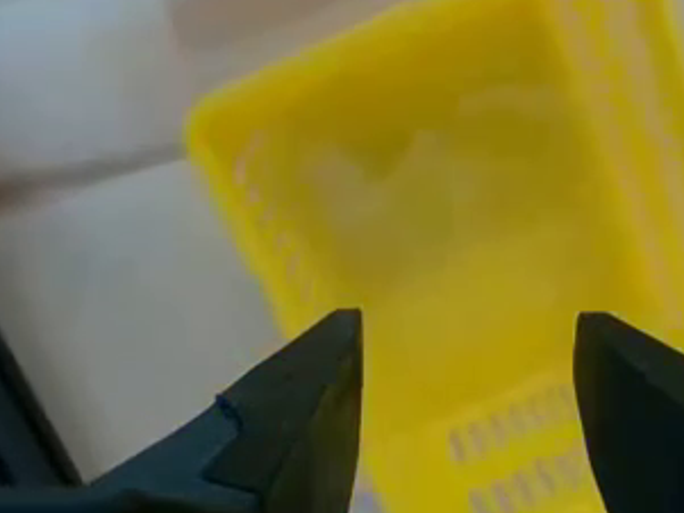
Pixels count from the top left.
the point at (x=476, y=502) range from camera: 24 cm
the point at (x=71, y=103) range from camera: 22 cm
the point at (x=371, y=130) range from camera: 23 cm
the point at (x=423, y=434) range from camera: 27 cm
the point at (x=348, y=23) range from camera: 22 cm
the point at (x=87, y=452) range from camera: 27 cm
